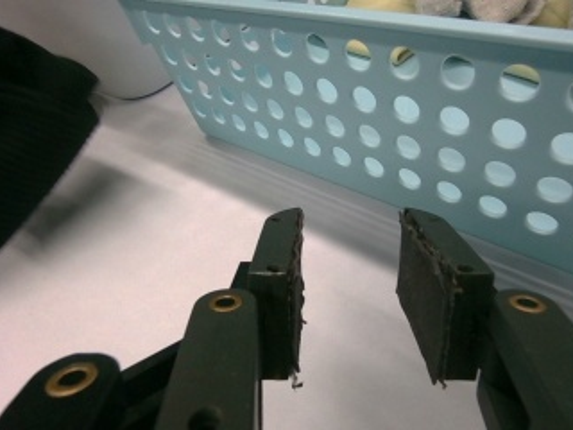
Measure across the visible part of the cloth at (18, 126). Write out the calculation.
Actual span: about 8.1 cm
Edges: (18, 36), (18, 226)
Span in the image = 226 - 36 = 190 px
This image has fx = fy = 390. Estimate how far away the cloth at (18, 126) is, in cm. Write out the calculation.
Distance from the camera = focal length * actual span / span in the image = 390 * 8.1 / 190 = 16.6 cm
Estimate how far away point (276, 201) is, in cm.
17.9
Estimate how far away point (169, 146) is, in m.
0.224
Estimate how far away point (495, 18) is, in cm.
20.0
